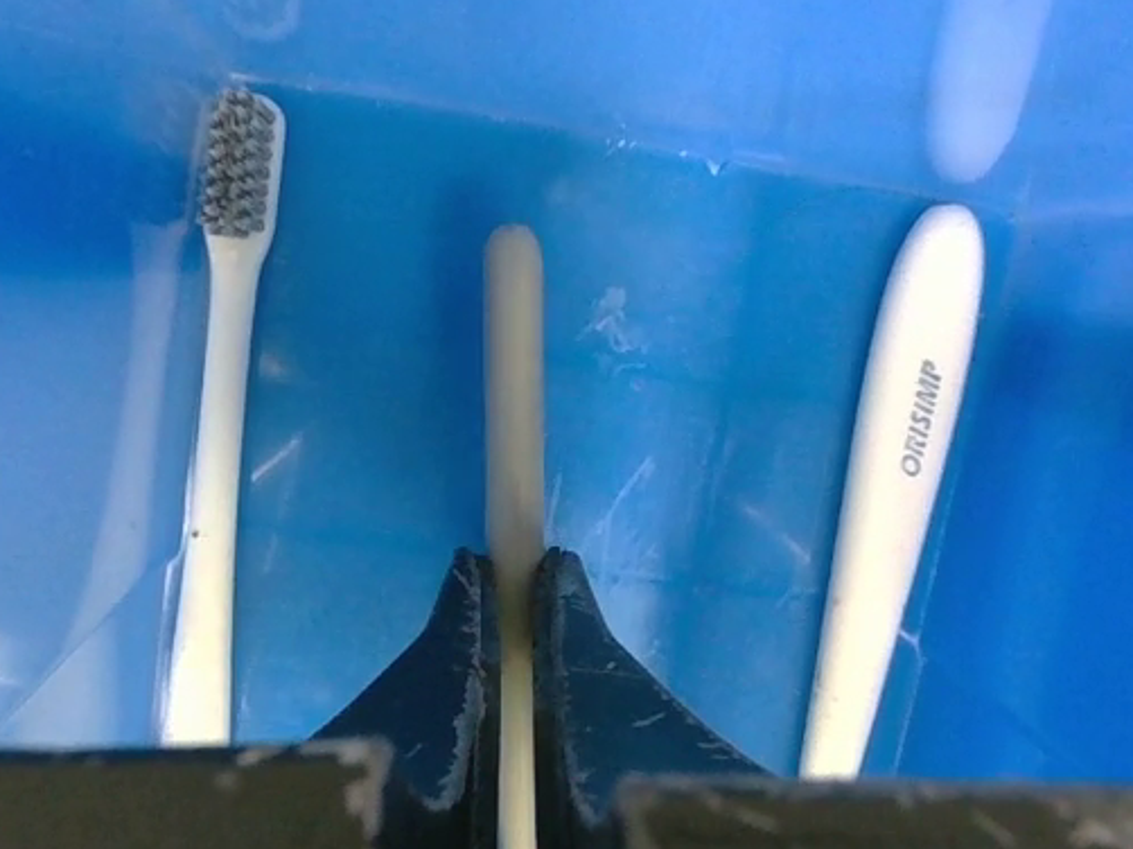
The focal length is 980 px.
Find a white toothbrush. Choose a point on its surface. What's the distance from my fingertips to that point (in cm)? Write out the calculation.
Where the fingertips would meet: at (523, 578), depth ≈ 14.9 cm
White toothbrush: at (917, 360), depth ≈ 15.2 cm
Forward = object depth - fingertip depth = 15.2 - 14.9 = 0.3 cm
Right of the fingertips ≈ 6.2 cm
Down from the fingertips ≈ -3.4 cm
Total distance = sqrt(forward^2 + right^2 + down^2) = sqrt(0.3^2 + 6.2^2 + (-3.4)^2) = 7.1 cm
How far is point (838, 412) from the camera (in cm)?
15.9
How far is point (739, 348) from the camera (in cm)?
15.6
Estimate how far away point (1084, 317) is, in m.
0.150
